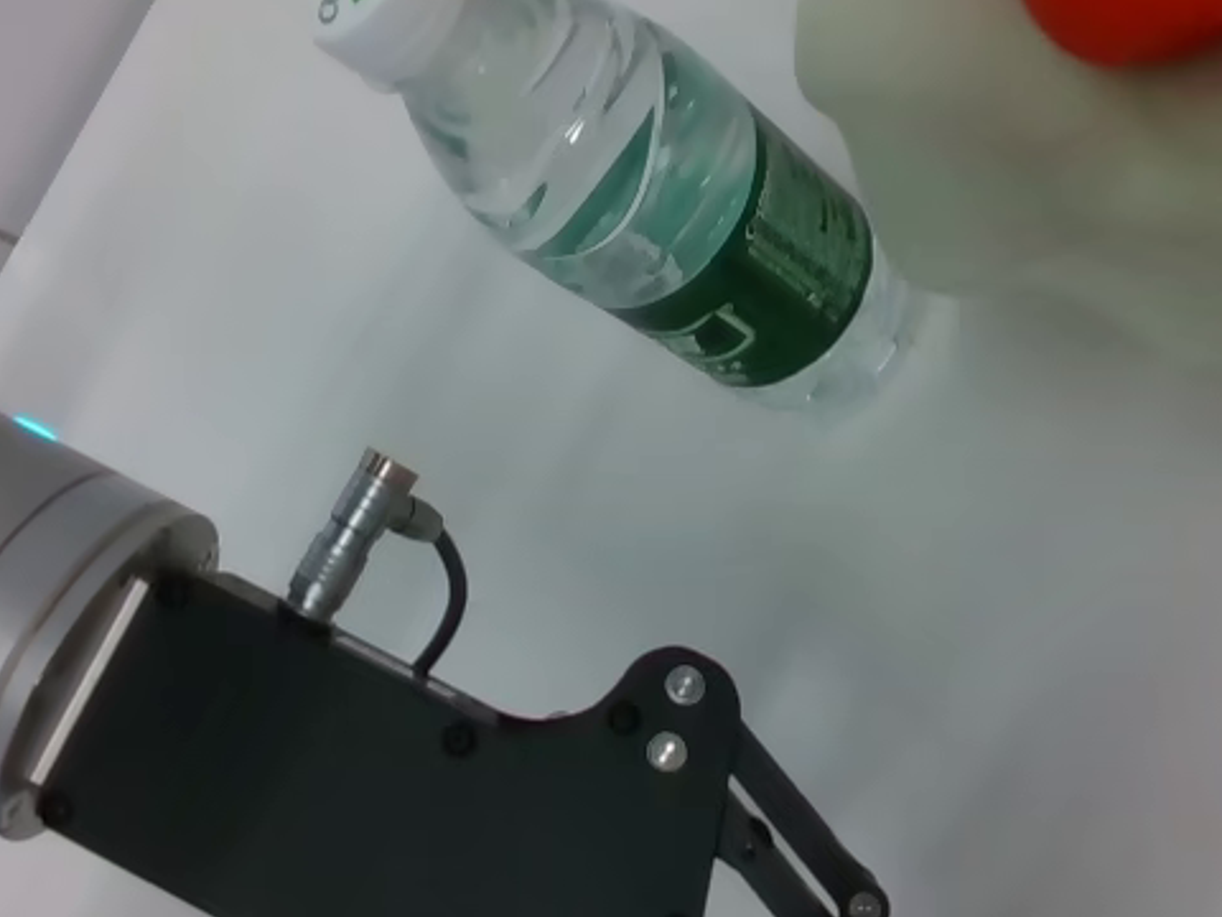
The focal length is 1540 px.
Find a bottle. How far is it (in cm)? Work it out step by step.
Position in the image: (574, 123)
Edges: (532, 263), (678, 45)
Span in pixels = √((678 - 532)² + (263 - 45)²) = 262 px
Actual span ≈ 5.6 cm
Depth = focal length × actual span / span in pixels = 1540 × 5.6 / 262 = 32.9 cm
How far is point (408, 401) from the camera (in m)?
0.52
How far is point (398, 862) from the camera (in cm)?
22.0
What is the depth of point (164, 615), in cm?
22.6
